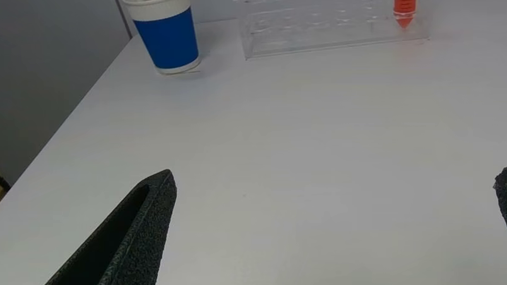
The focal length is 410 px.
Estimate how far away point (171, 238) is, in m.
0.298
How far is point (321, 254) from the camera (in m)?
0.271
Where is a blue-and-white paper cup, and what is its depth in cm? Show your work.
Position in the image: (161, 14)
Endpoints: (140, 34), (193, 23)
Apparent size = sqrt((193 - 140)**2 + (34 - 23)**2) = 54 px
True size ~ 6.5 cm
Depth = focal length * true size / apparent size = 410 * 6.5 / 54 = 49.4 cm
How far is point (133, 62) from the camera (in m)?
0.574
